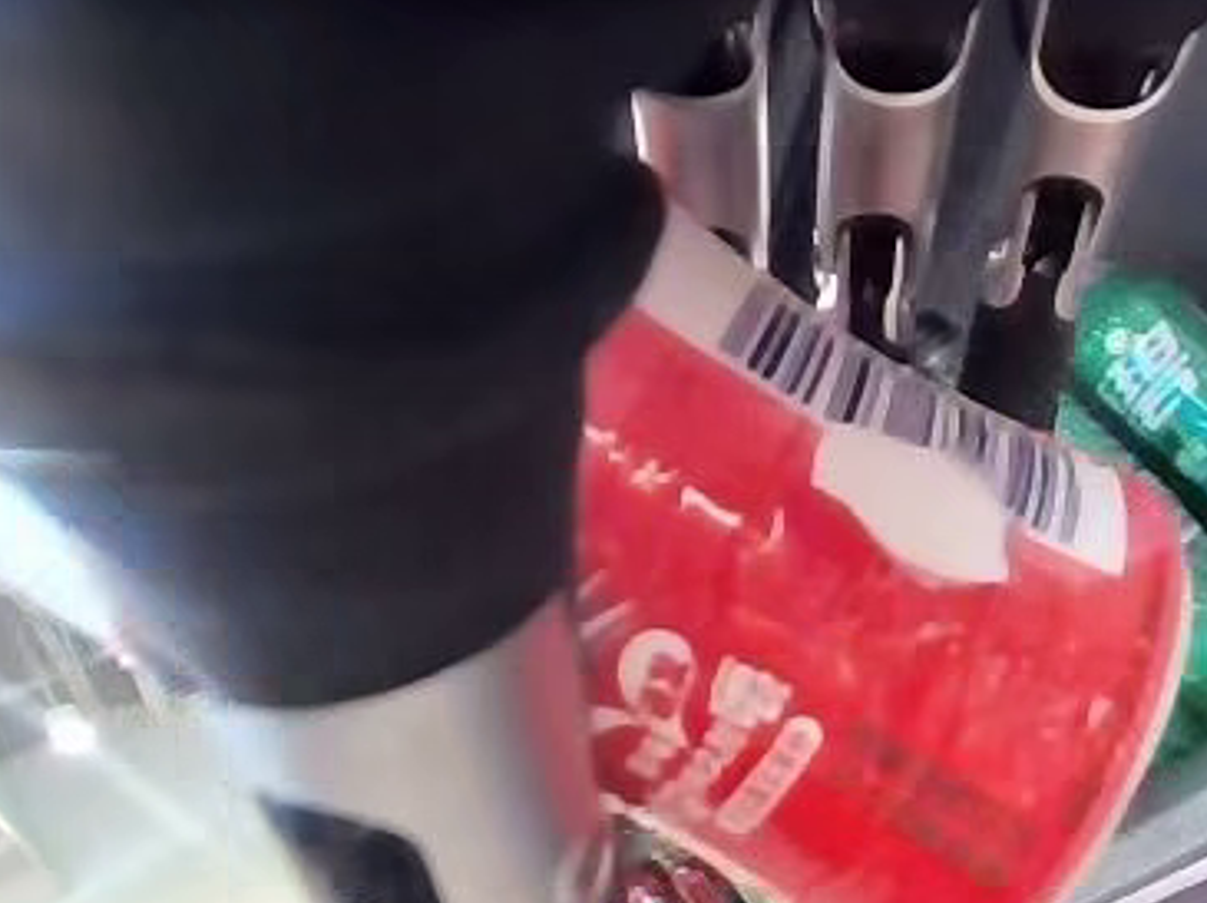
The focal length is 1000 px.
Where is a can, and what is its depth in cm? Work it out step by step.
Location: (858, 673)
Edge pixels: (701, 856), (965, 397)
Apparent size = sqrt((965 - 701)^2 + (856 - 397)^2) = 530 px
Actual size ≈ 5.0 cm
Distance = focal length * actual size / apparent size = 1000 * 5.0 / 530 = 9.4 cm
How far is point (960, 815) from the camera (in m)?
0.087
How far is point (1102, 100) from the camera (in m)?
0.111
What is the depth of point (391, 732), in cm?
6.8
